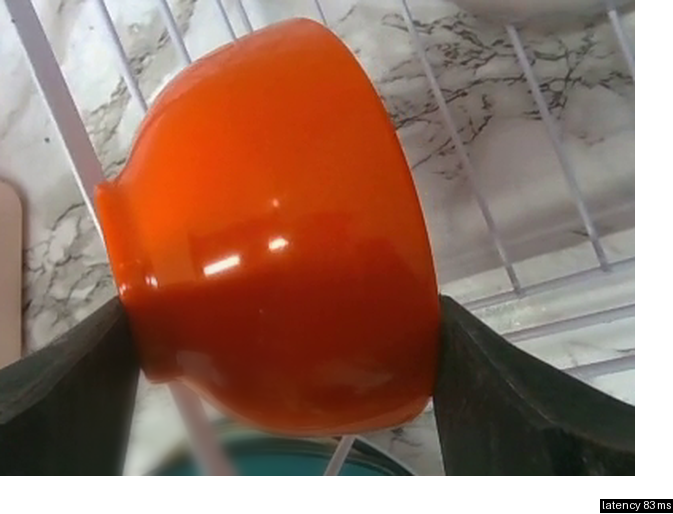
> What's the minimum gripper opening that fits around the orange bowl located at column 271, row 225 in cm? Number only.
6.4
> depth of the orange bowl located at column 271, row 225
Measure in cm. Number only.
11.9
